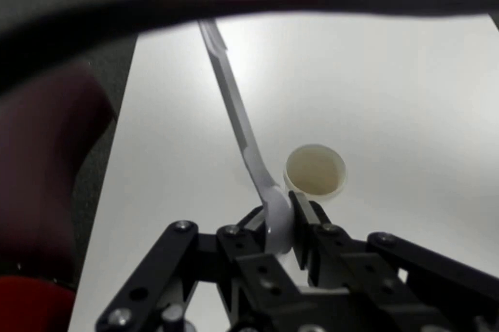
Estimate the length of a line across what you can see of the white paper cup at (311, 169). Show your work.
Real size ≈ 7.7 cm
Endpoints: (288, 158), (343, 185)
Size in pixels = √((343 − 288)² + (185 − 158)²) = 61 px
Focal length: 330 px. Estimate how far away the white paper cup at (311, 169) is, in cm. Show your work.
Distance from the camera = focal length × real size ÷ size in pixels = 330 × 7.7 ÷ 61 = 41.7 cm
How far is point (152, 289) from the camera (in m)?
0.093
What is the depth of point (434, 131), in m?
0.556
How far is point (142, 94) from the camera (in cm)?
63.4
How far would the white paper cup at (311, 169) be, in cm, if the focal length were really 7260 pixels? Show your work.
Distance from the camera = focal length × real size ÷ size in pixels = 7260 × 7.7 ÷ 61 = 916.4 cm
